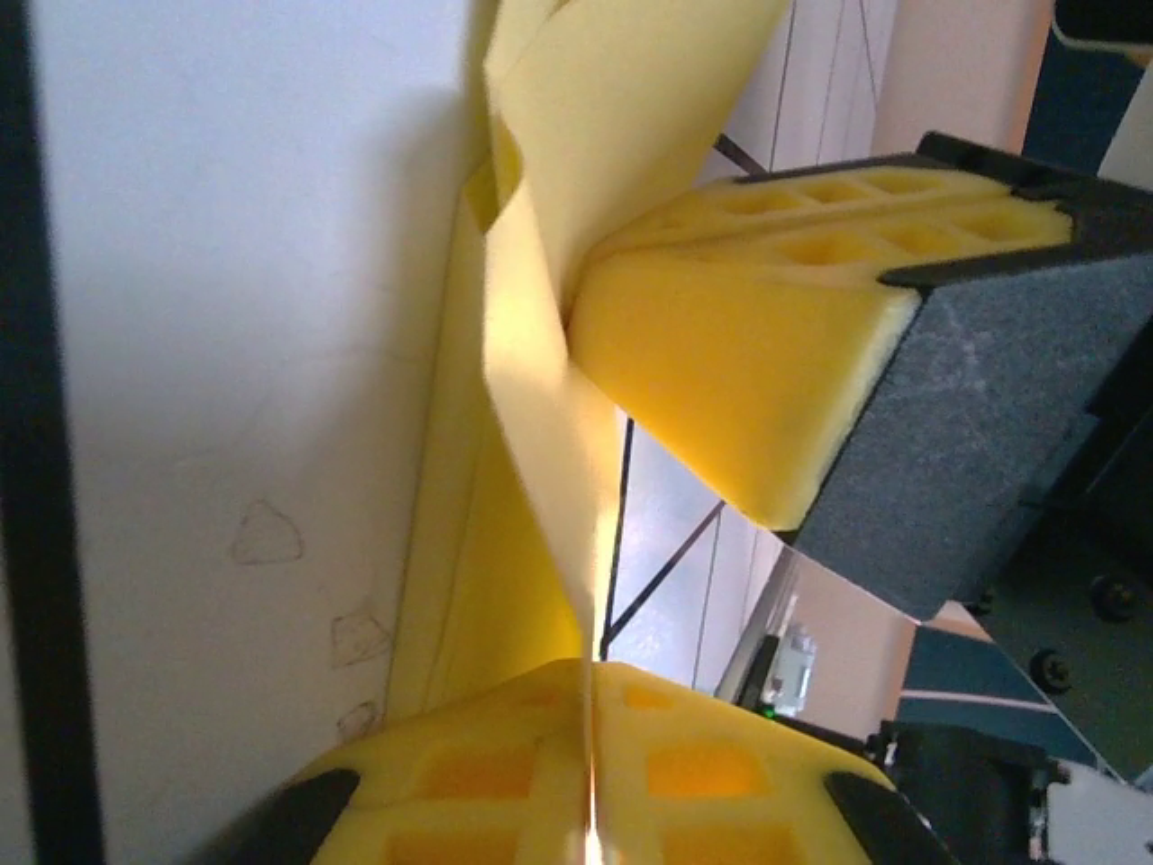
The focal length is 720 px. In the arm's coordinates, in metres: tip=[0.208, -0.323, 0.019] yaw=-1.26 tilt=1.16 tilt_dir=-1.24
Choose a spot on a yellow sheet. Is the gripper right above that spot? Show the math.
Yellow sheet: at (609, 91)
Going straight down, the gripper lands at: (497, 667)
Gap right in the image: about 0.023 m
Gap up in the image: about 0.072 m
Image right, in the arm's axes = (cos(yaw), sin(yaw)) = (cos(-1.26), sin(-1.26)) = (0.306, -0.952)
Image up, in the arm's axes = (-sin(yaw), cos(yaw)) = (0.952, 0.306)
Move = gap right * image right + gap up * image up = 0.023 * (0.306, -0.952) + 0.072 * (0.952, 0.306) = (0.076, 0.000) m
Target = tip + move = (0.208, -0.323) + (0.076, 0.000) = (0.284, -0.323) m
Length of the move = sqrt(0.076^2 + 0.000^2) = 0.076 m
Lined up (within 0.02 m)? 0.076 >= 0.02, so no
